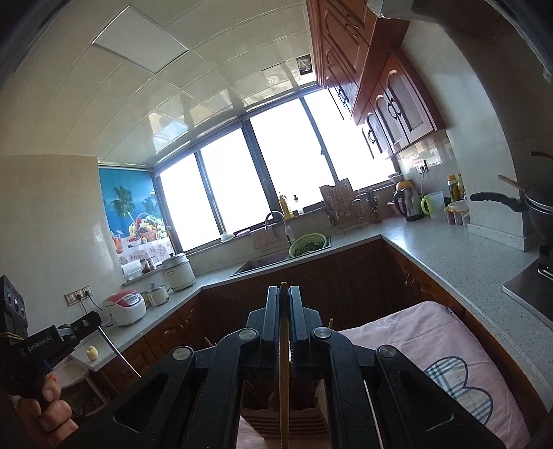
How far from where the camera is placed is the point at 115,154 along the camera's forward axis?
151.0 cm

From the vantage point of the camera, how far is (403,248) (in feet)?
2.833

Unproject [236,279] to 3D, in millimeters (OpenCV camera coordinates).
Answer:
(-315, 309, 1510)

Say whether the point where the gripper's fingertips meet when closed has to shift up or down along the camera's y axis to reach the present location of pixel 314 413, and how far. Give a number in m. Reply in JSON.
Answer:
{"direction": "down", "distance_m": 0.219}

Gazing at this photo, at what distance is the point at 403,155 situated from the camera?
158.3 centimetres

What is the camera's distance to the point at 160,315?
44.76 inches

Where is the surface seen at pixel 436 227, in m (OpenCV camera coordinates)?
(0.831, -0.052, 0.913)

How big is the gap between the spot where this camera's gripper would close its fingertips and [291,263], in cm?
129.1

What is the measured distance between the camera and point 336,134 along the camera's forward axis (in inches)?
73.94

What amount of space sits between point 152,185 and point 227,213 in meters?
1.083

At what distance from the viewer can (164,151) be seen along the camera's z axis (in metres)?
2.105

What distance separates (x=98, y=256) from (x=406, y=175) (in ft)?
9.103

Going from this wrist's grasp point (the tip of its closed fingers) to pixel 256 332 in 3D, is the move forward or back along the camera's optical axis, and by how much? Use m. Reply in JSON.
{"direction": "back", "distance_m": 0.053}

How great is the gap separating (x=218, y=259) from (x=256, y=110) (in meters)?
1.645

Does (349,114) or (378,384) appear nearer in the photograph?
(378,384)

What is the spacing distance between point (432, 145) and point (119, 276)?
255.0 centimetres

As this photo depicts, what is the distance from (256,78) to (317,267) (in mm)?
1587

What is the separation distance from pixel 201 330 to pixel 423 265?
1495 mm

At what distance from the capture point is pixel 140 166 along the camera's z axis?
2.071 metres

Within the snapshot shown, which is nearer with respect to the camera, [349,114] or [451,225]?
[451,225]

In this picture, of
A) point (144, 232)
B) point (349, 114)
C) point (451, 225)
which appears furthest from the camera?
point (144, 232)

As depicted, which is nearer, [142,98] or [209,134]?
[142,98]

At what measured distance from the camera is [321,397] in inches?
9.30

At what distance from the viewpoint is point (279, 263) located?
1.479 m

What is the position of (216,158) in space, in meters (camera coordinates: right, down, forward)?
(-0.711, -0.869, 2.179)

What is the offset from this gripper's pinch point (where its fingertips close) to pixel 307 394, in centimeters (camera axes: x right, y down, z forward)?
(4.1, 21.2, 13.7)

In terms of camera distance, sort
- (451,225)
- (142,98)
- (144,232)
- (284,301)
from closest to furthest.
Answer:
(284,301) < (451,225) < (142,98) < (144,232)
